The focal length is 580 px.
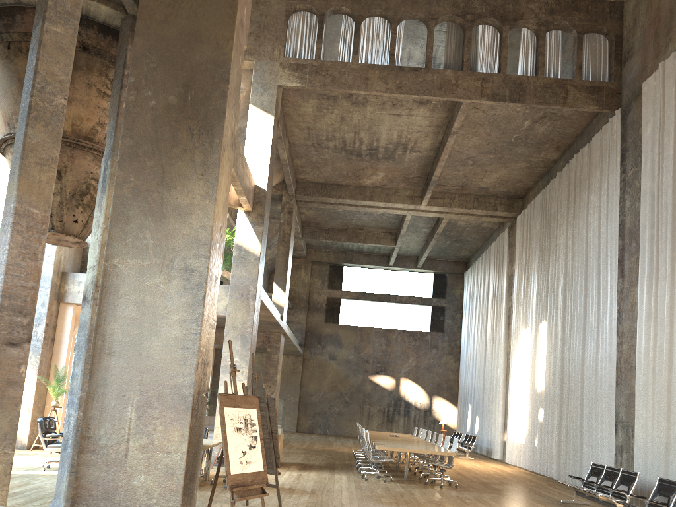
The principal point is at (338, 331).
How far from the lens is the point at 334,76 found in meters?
13.6

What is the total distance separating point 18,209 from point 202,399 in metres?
2.51

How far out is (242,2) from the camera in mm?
6526

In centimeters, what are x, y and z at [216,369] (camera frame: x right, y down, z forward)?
(-612, 188, 2916)

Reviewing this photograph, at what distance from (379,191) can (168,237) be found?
15.7m

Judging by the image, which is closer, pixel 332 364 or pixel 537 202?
pixel 537 202

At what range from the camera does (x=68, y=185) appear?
840cm

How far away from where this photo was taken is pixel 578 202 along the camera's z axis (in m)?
15.0

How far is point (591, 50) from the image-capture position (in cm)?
1399

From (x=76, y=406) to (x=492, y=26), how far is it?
12905mm

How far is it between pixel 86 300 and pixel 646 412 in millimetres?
9854

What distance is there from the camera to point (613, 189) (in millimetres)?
13123

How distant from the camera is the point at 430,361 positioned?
29.5 metres

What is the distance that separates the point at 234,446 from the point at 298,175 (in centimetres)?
1594

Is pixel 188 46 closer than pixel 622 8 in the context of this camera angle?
Yes

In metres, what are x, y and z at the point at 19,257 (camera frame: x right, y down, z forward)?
(-2.90, -0.68, 5.29)

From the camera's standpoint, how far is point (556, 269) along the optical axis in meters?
16.2

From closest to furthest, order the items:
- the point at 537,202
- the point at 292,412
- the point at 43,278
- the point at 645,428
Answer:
the point at 645,428 < the point at 43,278 < the point at 537,202 < the point at 292,412

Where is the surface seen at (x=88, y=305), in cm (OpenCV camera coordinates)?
(-305, -33, 709)

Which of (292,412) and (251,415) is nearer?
(251,415)

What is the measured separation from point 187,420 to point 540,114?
13087 mm

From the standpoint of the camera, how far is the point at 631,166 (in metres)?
12.7

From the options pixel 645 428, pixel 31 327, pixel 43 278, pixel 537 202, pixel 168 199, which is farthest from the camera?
pixel 537 202
